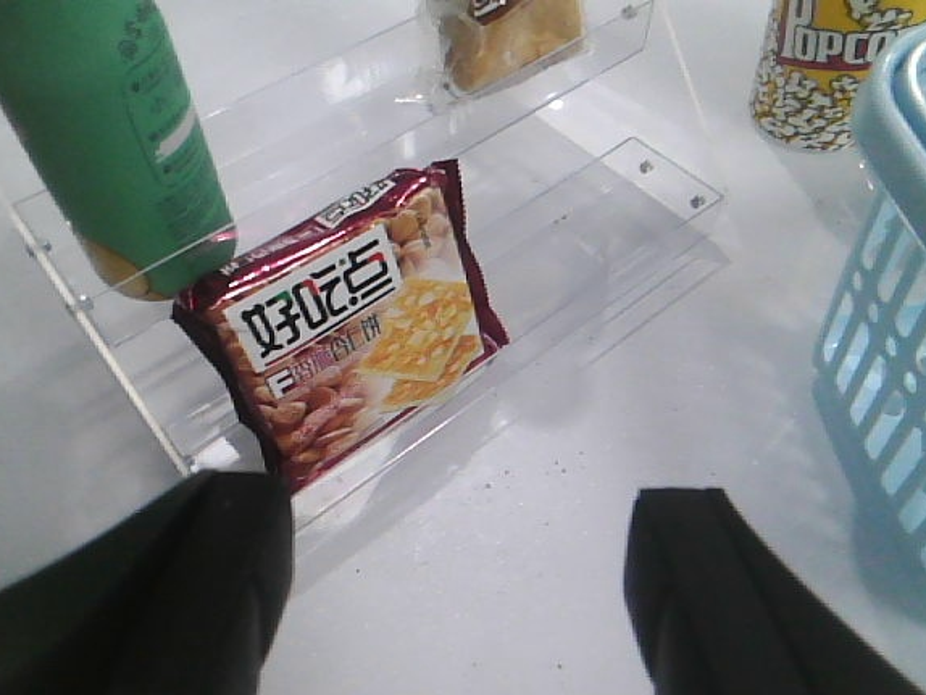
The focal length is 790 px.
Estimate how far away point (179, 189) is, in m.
0.32
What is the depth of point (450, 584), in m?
0.38
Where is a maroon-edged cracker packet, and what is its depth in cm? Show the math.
Position in the image: (347, 323)
Edge pixels: (231, 396), (469, 248)
Span in pixels = √((469 - 231)² + (396 - 248)²) = 280 px
Real span ≈ 13.7 cm
Depth = focal length × real span / span in pixels = 790 × 13.7 / 280 = 38.7 cm
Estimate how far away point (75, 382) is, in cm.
46.1
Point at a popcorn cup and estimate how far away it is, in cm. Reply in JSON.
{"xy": [820, 49], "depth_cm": 49.6}
